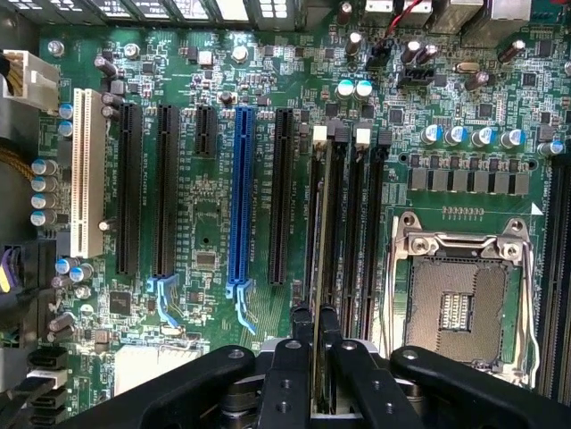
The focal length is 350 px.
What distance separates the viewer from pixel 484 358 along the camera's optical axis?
184mm

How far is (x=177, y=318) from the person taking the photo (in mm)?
194

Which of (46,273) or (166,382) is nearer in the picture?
(166,382)

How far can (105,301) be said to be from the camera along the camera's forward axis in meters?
0.20

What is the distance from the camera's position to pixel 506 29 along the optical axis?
15.9 cm

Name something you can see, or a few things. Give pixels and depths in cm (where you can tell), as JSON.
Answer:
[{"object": "open processor socket", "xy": [465, 303], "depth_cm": 18.4}, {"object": "white latch", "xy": [319, 134], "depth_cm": 16.7}, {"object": "ram", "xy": [318, 384]}, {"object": "motherboard", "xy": [215, 241], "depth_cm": 19.1}]

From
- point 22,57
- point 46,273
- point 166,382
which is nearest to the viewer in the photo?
point 166,382

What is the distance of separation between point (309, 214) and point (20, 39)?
17.8 cm

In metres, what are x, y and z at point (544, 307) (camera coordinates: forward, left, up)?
(0.183, -0.137, -0.047)

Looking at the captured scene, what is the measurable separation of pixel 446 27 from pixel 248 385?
0.18 meters

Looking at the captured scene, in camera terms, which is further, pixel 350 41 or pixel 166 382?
pixel 350 41

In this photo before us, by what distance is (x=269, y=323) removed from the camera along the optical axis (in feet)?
0.63

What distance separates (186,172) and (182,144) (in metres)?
0.01

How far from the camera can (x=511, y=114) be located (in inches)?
7.08

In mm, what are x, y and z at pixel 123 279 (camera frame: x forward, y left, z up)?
(194, 90, -34)

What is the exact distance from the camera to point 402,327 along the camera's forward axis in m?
0.19

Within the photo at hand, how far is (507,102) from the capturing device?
180mm

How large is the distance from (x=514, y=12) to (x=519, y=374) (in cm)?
17.6
